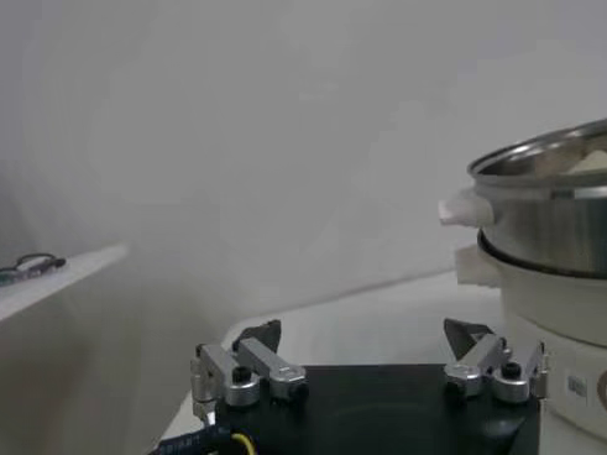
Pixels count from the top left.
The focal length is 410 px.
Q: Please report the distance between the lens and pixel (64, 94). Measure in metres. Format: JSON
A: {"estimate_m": 0.759}
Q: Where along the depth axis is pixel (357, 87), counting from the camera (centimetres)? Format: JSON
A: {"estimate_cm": 69.0}
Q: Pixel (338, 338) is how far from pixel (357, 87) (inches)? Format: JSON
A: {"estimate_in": 16.3}
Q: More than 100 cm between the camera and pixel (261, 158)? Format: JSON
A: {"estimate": false}
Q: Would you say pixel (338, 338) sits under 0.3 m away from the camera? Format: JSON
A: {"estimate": false}
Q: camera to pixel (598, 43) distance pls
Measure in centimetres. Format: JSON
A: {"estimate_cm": 62.4}
